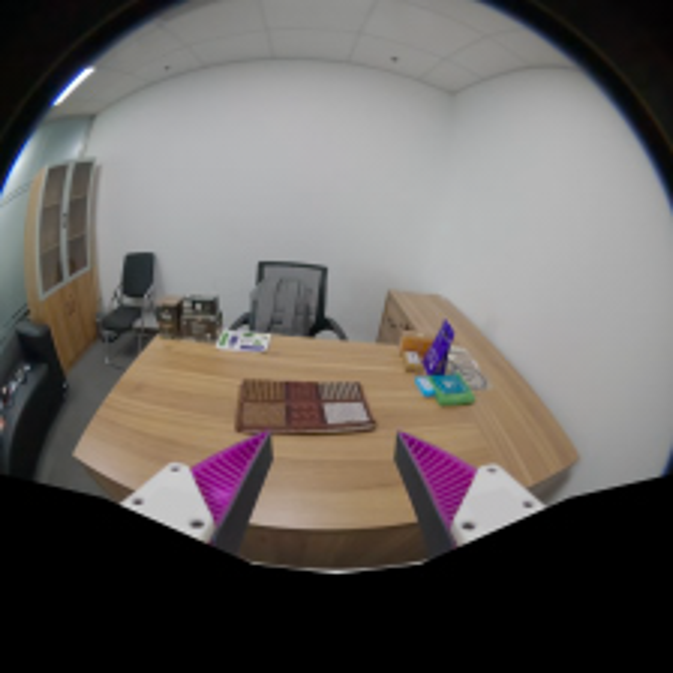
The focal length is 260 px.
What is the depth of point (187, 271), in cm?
184.4
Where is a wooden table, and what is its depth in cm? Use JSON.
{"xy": [181, 422], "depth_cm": 55.2}
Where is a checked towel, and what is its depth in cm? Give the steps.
Location: (304, 407)
Opposite edges: (238, 407), (368, 407)
Span in the image = 368 - 238 = 130 px
Real span: about 34.6 cm
Distance = focal length * real span / span in the image = 260 * 34.6 / 130 = 69.2 cm
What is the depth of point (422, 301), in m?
1.64
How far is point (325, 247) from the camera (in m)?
1.90
